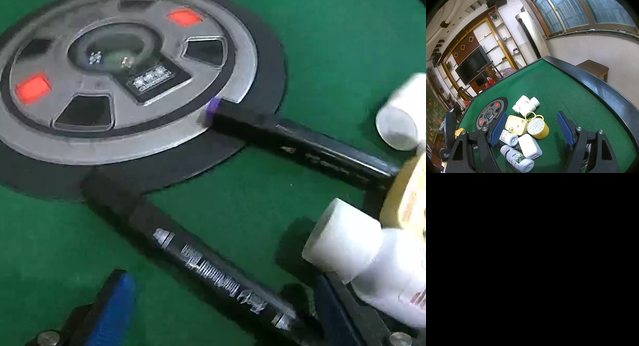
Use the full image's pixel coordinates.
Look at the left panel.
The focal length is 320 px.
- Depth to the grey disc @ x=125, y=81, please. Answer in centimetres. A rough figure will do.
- I'd estimate 19 centimetres.
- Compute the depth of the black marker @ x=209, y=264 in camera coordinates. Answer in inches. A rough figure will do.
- It's roughly 5 inches from the lens.
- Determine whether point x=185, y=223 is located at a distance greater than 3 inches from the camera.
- Yep
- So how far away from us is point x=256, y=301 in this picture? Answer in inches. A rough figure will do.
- About 4 inches.
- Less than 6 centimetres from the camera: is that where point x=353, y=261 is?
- Nope
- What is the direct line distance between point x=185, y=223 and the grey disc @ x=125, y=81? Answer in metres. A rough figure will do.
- It's about 0.10 metres.
